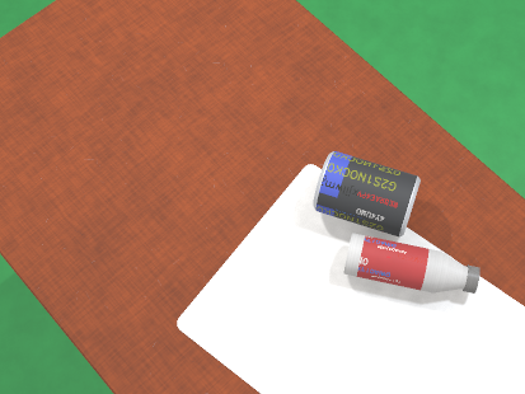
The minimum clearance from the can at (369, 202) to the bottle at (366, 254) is 0.007 m.
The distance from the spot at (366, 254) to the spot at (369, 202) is 0.058 m.
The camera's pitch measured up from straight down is 23 degrees.
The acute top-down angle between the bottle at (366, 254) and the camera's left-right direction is 14 degrees.
